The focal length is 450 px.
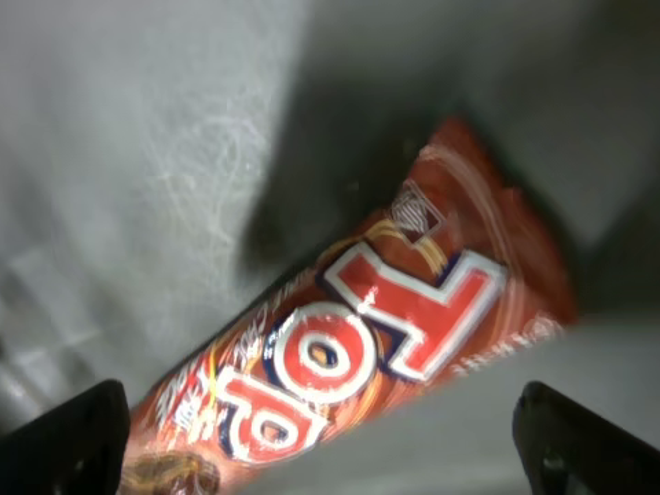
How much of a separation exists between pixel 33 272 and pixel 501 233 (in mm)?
139

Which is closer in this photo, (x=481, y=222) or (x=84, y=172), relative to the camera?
(x=481, y=222)

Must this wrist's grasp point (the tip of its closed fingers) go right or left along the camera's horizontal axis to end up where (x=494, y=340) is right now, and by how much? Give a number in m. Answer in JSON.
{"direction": "right", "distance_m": 0.039}

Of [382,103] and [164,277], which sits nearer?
[382,103]

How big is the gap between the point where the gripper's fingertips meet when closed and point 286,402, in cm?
1.9

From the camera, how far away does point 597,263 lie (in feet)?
0.348

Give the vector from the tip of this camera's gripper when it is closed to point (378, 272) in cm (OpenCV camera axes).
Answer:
(1.4, -2.8, 0.1)

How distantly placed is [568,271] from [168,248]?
10.5 cm

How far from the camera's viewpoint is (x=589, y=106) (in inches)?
3.62

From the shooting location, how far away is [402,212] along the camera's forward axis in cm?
9.5

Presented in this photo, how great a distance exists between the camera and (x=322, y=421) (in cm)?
11.3

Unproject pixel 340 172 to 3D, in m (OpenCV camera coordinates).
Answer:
(0.002, -0.018, 0.108)

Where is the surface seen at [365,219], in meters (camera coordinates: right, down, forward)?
(0.009, -0.007, 0.112)

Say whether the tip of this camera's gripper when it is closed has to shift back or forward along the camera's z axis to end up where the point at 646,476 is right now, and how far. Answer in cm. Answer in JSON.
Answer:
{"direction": "back", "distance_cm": 3.6}

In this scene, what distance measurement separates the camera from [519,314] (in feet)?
0.312

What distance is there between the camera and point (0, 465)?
0.196 ft

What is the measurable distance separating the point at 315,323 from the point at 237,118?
0.052 meters

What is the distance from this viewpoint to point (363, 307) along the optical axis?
9.8cm

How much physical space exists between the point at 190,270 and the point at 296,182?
43mm

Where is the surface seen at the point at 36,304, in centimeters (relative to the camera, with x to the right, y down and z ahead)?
(-9.8, 1.9, 14.5)

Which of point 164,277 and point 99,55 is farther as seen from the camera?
point 164,277

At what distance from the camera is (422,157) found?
96 mm

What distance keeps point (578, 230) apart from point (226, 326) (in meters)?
0.098

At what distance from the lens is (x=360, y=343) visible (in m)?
0.101

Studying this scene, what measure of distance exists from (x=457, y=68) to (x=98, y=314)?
0.127m
